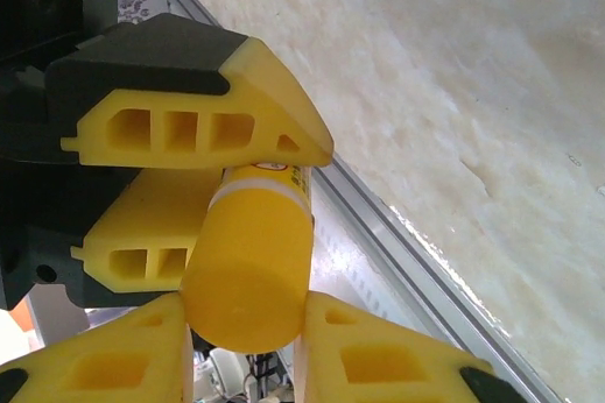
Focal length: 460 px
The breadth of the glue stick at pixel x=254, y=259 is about 2.3 cm.
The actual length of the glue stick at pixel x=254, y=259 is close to 4.1 cm.
